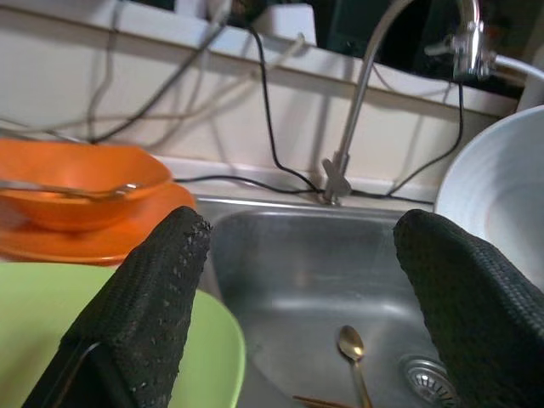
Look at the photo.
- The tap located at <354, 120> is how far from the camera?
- ~21.0 inches
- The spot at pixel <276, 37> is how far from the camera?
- ~18.7 inches
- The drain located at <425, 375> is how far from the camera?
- ~20.7 inches
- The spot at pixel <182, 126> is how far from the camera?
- ~20.4 inches
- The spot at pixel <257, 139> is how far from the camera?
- ~22.3 inches
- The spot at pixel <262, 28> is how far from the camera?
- ~18.8 inches
